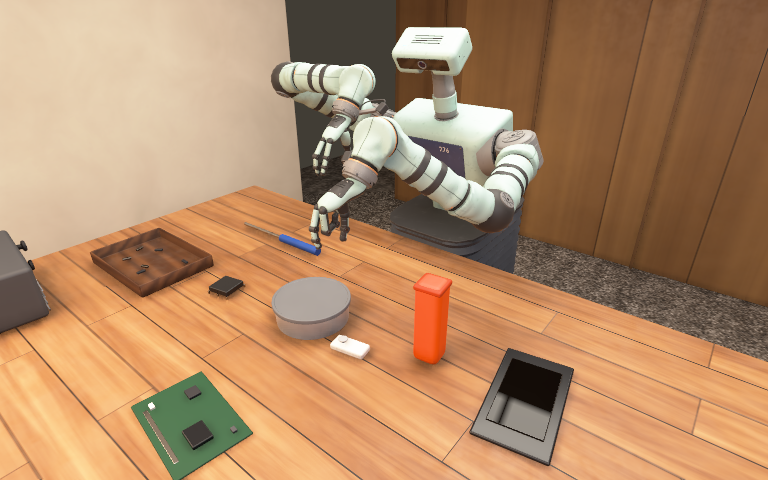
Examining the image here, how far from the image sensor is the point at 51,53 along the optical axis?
5.352ft

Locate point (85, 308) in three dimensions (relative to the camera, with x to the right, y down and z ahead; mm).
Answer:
(-701, 161, 1085)

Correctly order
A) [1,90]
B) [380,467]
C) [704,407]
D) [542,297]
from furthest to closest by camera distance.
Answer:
[1,90] > [542,297] > [704,407] > [380,467]

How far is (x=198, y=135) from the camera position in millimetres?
2153

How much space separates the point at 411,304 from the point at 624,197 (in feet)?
6.609

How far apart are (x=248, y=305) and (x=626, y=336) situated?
0.848 m

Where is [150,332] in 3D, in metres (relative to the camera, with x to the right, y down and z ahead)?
(-0.508, 0.201, 1.005)

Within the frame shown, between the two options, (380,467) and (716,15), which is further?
(716,15)

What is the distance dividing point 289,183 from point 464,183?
1.953 m

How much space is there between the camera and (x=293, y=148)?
2627 millimetres

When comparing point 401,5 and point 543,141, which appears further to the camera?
point 401,5

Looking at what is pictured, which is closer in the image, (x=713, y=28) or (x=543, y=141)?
(x=713, y=28)

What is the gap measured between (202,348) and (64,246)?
1.274 meters

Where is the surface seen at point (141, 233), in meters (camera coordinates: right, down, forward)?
(-0.756, -0.020, 1.440)

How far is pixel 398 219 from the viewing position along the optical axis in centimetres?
143.3

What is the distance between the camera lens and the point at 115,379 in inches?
34.60

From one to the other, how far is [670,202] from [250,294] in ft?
7.553

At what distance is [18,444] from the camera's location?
0.749 meters

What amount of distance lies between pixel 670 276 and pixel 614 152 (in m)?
0.768

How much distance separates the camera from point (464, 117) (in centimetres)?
126.4

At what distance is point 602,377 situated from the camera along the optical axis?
0.879 m

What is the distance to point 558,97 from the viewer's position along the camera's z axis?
8.609ft

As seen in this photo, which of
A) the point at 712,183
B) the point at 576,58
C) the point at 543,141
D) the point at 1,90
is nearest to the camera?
the point at 1,90
